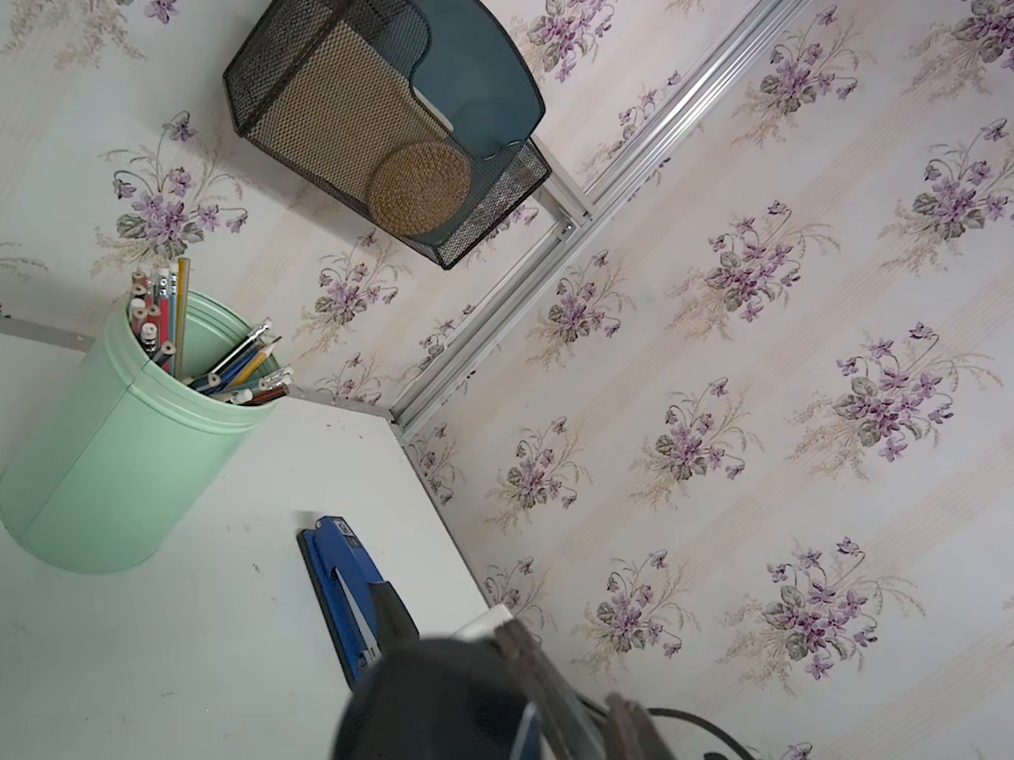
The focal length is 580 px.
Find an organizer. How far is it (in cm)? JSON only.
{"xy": [377, 77], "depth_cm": 43.6}
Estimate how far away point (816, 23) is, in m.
0.730
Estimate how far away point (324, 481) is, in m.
0.630
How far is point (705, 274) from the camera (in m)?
0.752
